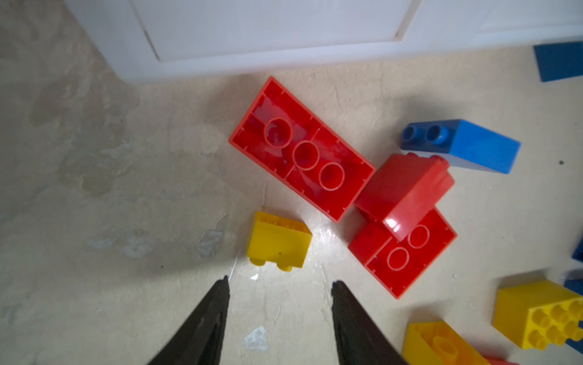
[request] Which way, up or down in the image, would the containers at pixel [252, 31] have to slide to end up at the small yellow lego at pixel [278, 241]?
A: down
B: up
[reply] A: down
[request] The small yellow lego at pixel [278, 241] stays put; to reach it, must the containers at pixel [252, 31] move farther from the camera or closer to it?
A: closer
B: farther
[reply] B: farther
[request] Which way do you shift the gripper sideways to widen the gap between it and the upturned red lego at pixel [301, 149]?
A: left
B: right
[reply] A: left
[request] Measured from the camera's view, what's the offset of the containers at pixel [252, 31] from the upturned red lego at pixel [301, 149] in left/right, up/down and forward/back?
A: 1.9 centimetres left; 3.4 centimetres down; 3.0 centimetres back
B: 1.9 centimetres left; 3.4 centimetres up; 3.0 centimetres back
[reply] B: 1.9 centimetres left; 3.4 centimetres up; 3.0 centimetres back
